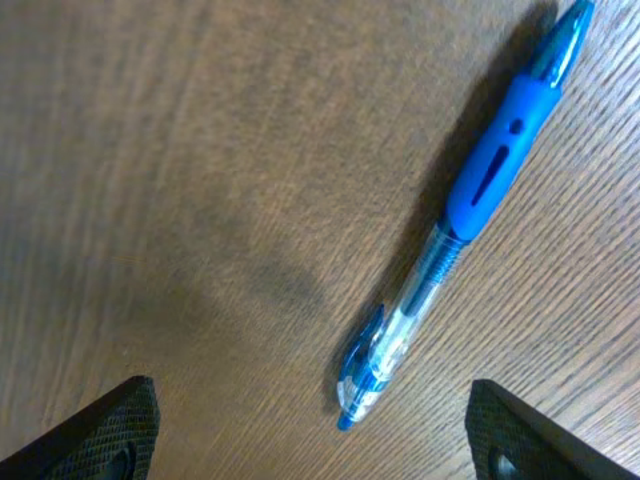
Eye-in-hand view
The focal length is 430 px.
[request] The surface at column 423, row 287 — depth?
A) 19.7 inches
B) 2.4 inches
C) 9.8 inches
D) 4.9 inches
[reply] D)
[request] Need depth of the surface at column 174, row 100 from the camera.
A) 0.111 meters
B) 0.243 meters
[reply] A)
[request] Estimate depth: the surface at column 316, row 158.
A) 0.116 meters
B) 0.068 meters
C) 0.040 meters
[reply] A)
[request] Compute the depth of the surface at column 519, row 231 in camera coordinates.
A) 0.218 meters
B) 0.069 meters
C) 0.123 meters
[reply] C)
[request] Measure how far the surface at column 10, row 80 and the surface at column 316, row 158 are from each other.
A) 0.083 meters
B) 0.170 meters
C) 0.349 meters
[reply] A)
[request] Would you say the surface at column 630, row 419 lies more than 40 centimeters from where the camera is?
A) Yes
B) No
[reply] B)
